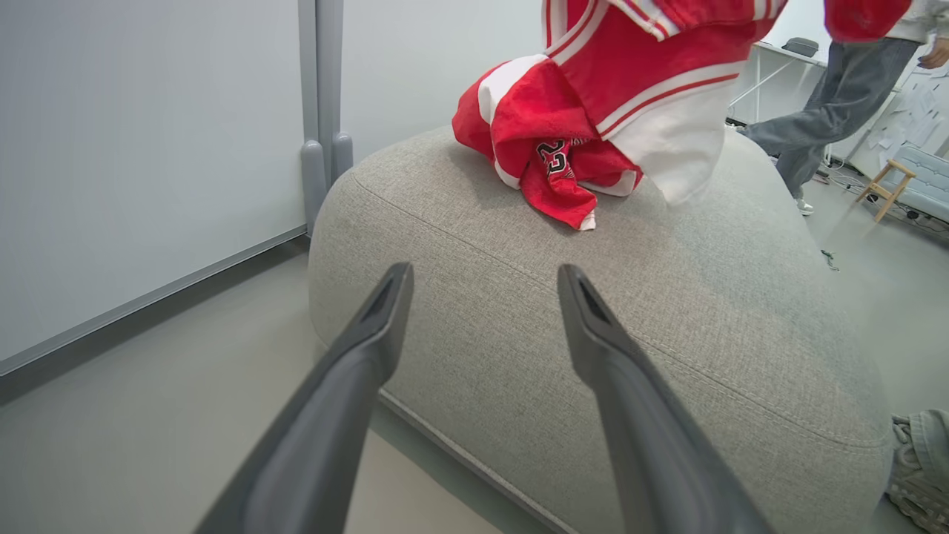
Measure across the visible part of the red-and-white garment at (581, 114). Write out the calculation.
Real size: about 23.0 cm
Edge pixels: (456, 114), (725, 114)
Size in the image = 725 - 456 = 269 px
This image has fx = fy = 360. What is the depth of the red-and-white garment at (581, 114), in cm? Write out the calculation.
Distance = focal length * real size / size in the image = 360 * 23.0 / 269 = 30.8 cm
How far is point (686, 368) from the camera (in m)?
0.255
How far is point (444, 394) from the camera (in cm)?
34.3
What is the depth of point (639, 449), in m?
0.061
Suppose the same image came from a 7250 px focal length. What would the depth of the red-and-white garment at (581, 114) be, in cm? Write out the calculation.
Distance = focal length * real size / size in the image = 7250 * 23.0 / 269 = 619.9 cm
